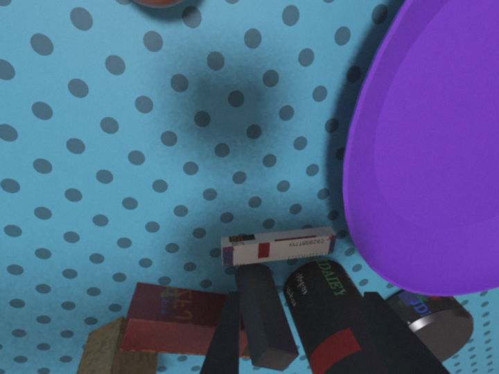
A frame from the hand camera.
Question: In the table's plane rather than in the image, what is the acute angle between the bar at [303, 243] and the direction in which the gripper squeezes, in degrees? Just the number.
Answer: 1

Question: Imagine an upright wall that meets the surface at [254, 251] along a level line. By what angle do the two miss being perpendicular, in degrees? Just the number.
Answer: 0

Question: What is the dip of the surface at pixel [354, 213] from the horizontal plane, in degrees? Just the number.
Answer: 50

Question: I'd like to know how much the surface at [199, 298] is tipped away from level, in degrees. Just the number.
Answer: 90

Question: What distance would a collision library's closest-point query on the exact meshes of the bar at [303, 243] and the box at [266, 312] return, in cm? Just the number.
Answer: 0.3

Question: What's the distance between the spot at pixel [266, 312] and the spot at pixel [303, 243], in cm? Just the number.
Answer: 5.3

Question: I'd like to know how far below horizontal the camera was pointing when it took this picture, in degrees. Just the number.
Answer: 59

